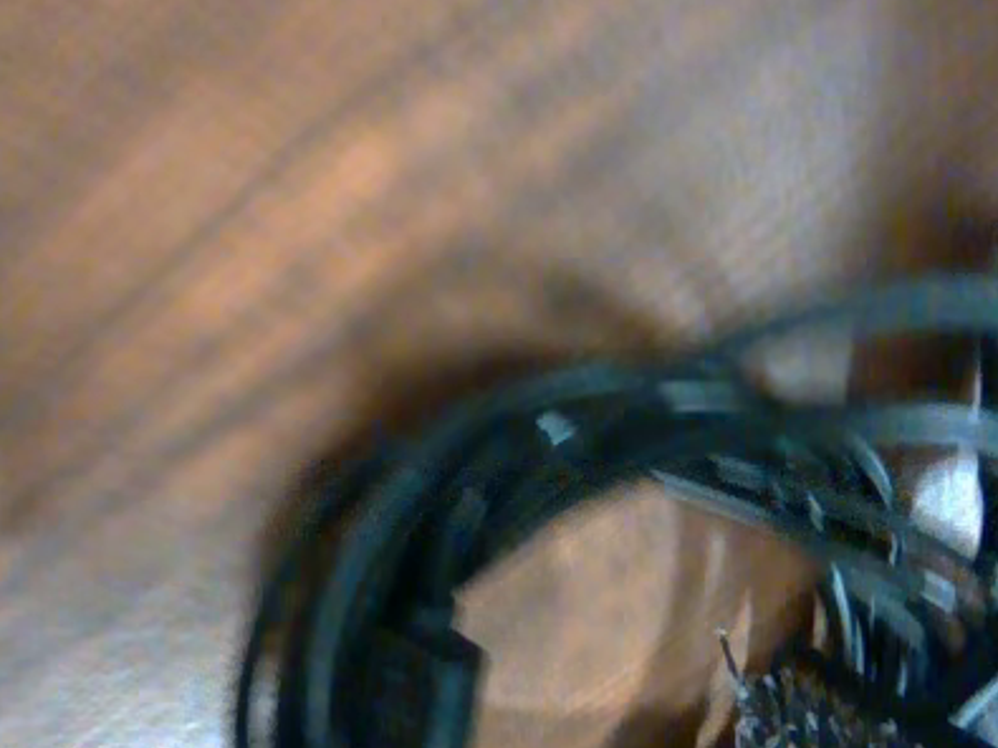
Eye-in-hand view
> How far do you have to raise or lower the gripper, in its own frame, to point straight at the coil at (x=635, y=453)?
0.8 inches up.
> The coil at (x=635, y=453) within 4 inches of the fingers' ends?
Yes.
